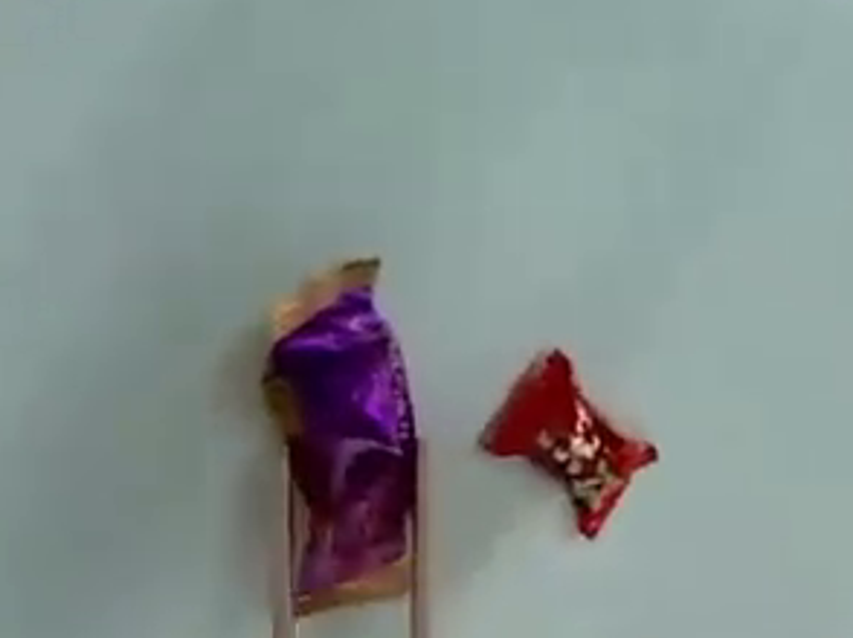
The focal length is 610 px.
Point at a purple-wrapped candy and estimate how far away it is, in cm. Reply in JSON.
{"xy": [335, 384], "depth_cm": 12.2}
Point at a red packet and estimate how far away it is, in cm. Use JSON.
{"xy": [549, 421], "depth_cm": 14.6}
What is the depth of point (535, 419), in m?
0.147
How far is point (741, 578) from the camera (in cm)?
16.8
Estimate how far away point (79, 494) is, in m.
0.145
